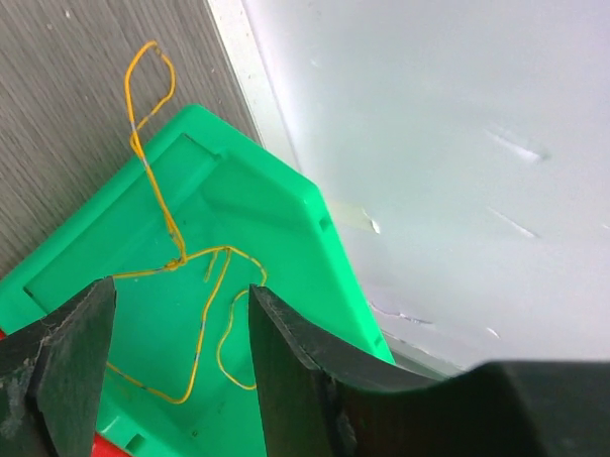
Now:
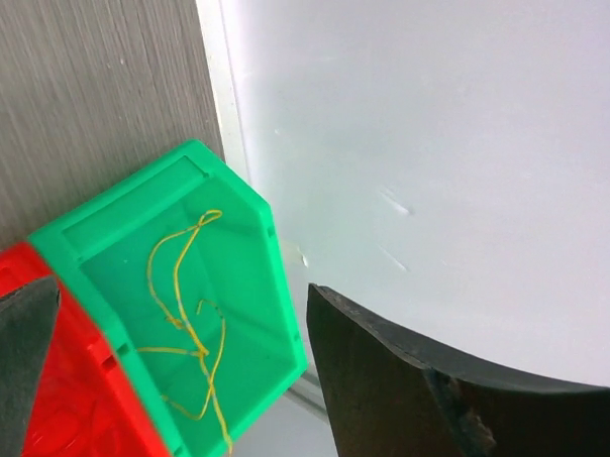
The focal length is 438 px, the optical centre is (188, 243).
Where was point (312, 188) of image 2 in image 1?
[376, 133]
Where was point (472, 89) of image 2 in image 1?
out of view
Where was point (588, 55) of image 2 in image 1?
out of view
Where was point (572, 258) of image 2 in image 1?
out of view
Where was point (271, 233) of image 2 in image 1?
[324, 224]
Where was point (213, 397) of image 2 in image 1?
hidden
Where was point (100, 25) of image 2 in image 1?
out of view
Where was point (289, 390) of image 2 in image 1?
hidden
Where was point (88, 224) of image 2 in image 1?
[60, 269]
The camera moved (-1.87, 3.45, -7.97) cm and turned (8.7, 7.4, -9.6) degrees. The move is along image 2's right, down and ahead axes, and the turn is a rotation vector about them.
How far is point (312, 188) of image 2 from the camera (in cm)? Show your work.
In image 1: (376, 133)
Lens distortion: small
Corrected for the turn = (376, 133) rotated by (-8.7, -7.4, 9.6) degrees = (318, 231)
Parallax in y = 231 - 188 = 43 px
Pixels from centre = 231 - 243 = -12 px
Depth = (focal length · move down - pixels from centre · move ahead) / parallax = (438 · 3.45 - (-12) · (-7.97)) / 43 = (1511.1 - 95.64) / 43 = 1415.46 / 43 = 32.9 cm
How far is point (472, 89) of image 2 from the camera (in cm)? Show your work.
In image 1: out of view, so can't triangulate
Estimated depth ≈ 21.6 cm
